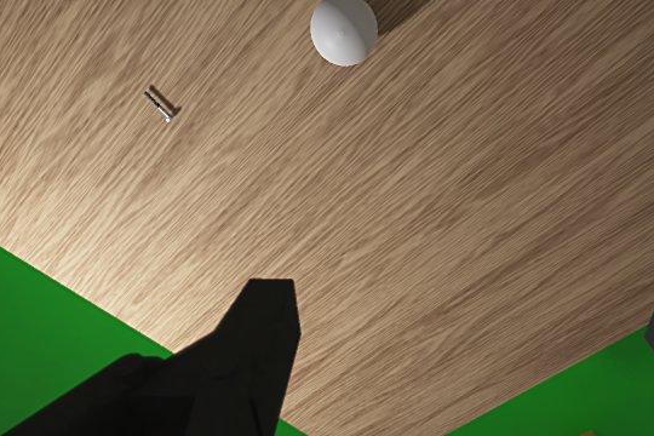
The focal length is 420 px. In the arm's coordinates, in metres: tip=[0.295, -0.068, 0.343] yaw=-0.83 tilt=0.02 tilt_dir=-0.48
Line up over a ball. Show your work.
Ball: at (344, 30)
Where the gripper would land: (405, 64)
Gap right in the image ~ -0.051 m
Gap up in the image ~ 0.033 m
Image right, in the arm's axes = (cos(yaw), sin(yaw)) = (cos(-0.83), sin(-0.83)) = (0.675, -0.738)
Image up, in the arm's axes = (-sin(yaw), cos(yaw)) = (0.738, 0.675)
Move = gap right * image right + gap up * image up = -0.051 * (0.675, -0.738) + 0.033 * (0.738, 0.675) = (-0.010, 0.060) m
New position = tip + move = (0.295, -0.068) + (-0.010, 0.060) = (0.285, -0.008) m
Length of the move = sqrt((-0.010)**2 + 0.060**2) = 0.061 m
Lined up already (within 0.02 m)? 0.061 >= 0.02, so no
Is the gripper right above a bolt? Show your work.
Bolt: at (156, 104)
Where the gripper would land: (405, 64)
Gap right in the image ~ -0.241 m
Gap up in the image ~ -0.035 m
Image right, in the arm's axes = (cos(yaw), sin(yaw)) = (cos(-0.83), sin(-0.83)) = (0.675, -0.738)
Image up, in the arm's axes = (-sin(yaw), cos(yaw)) = (0.738, 0.675)
Move = gap right * image right + gap up * image up = -0.241 * (0.675, -0.738) + (-0.035) * (0.738, 0.675) = (-0.189, 0.154) m
New position = tip + move = (0.295, -0.068) + (-0.189, 0.154) = (0.106, 0.086) m
Length of the move = sqrt((-0.189)**2 + 0.154**2) = 0.244 m
Lined up (within 0.02 m)? 0.244 >= 0.02, so no
